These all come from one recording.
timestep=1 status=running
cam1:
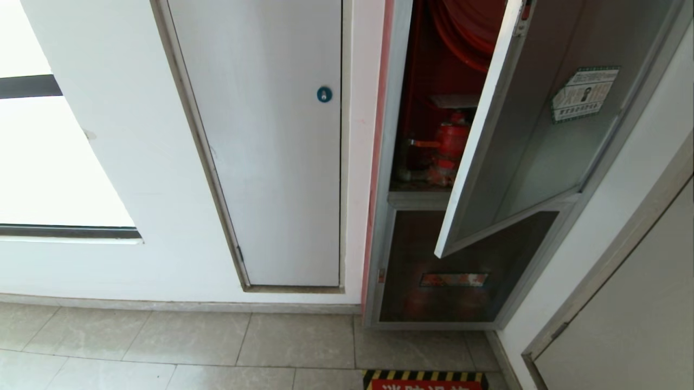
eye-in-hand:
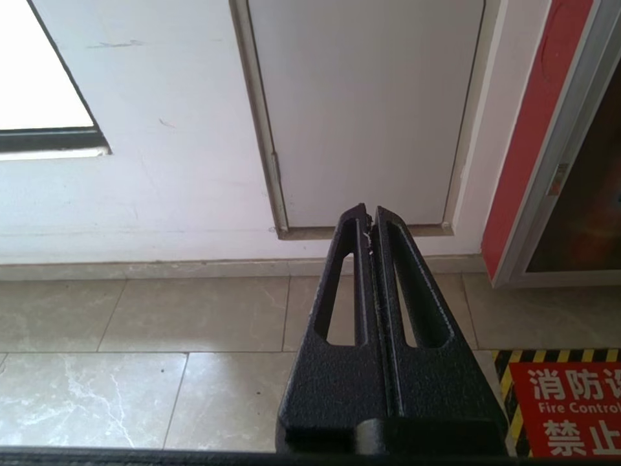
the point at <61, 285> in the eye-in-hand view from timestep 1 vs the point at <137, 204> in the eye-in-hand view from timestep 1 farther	the point at <61, 285> in the eye-in-hand view from timestep 1
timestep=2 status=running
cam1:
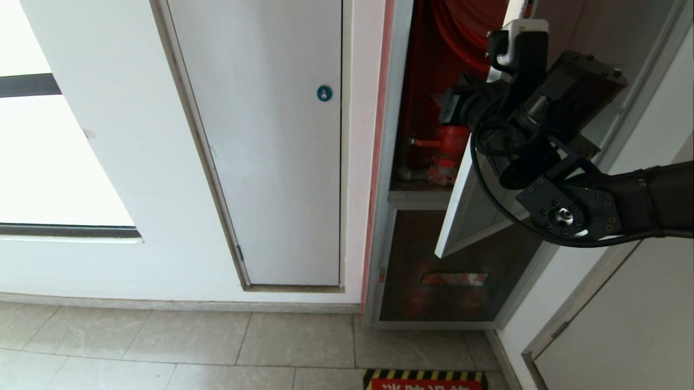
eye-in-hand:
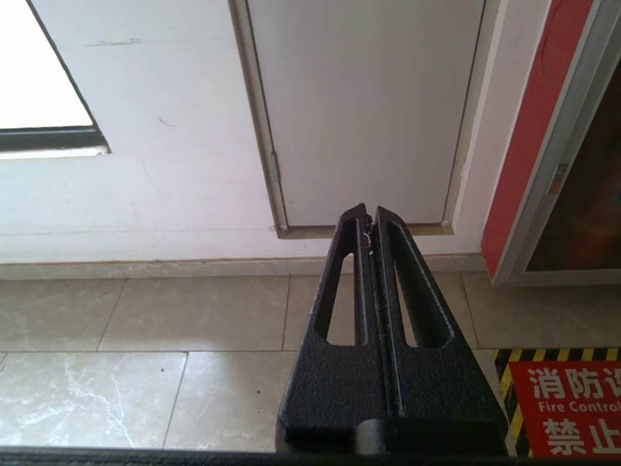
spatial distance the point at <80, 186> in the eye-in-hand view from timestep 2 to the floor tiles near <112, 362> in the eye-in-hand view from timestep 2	0.5 meters
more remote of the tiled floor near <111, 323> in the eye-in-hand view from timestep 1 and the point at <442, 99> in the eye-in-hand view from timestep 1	the tiled floor near <111, 323> in the eye-in-hand view from timestep 1
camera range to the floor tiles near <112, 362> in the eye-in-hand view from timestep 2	1.3 meters
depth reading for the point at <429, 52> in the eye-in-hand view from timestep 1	1.0 meters
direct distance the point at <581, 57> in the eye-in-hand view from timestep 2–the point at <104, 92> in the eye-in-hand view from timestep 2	1.0 meters
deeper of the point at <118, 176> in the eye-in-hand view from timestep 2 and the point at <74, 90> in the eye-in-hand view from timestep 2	the point at <118, 176> in the eye-in-hand view from timestep 2
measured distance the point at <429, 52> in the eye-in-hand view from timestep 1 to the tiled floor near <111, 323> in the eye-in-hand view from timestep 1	1.3 meters
